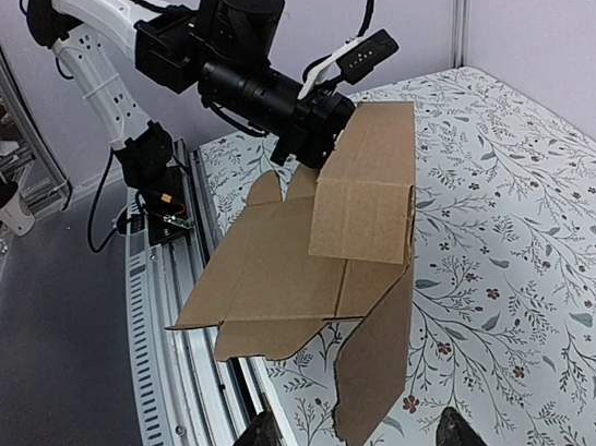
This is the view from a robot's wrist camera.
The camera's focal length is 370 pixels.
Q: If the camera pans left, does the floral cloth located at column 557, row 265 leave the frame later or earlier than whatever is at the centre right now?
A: Earlier.
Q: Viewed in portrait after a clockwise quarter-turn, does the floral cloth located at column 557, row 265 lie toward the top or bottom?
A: Bottom.
